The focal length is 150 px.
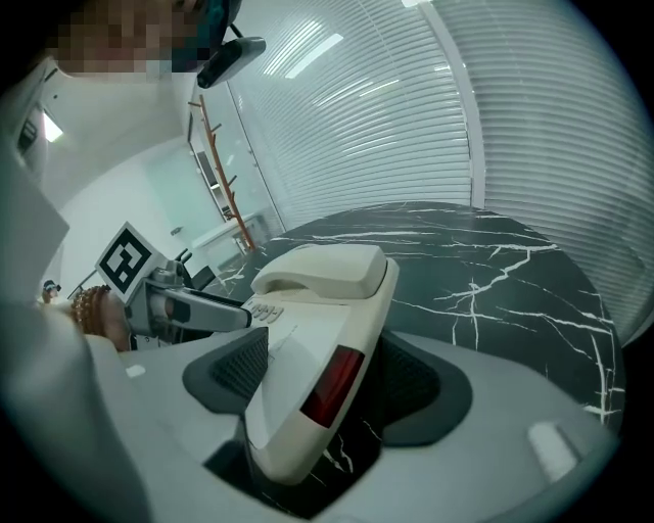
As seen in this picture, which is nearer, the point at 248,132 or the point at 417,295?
the point at 417,295

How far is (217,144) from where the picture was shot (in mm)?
1090

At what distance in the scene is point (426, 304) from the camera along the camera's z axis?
0.160m

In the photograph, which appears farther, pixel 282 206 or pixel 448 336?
pixel 282 206

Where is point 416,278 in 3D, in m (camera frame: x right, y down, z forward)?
(0.126, 0.028, 0.198)

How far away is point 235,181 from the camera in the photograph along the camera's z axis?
123.6 cm

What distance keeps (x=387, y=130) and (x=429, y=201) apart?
0.269 metres

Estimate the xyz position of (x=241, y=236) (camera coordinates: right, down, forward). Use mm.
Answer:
(-740, -194, 1239)

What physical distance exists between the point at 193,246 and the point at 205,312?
1324 mm

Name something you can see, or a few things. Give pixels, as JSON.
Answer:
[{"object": "dark red translucent panel", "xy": [328, 386]}]

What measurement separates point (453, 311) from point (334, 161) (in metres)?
0.650

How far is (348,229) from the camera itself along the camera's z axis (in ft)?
1.363

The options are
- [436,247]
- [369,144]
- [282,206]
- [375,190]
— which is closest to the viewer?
[436,247]

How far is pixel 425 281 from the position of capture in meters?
0.188

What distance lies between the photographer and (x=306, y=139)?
595 mm

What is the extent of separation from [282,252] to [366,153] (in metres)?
0.453

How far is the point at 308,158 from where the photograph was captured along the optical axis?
65.4cm

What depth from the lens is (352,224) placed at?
1.444ft
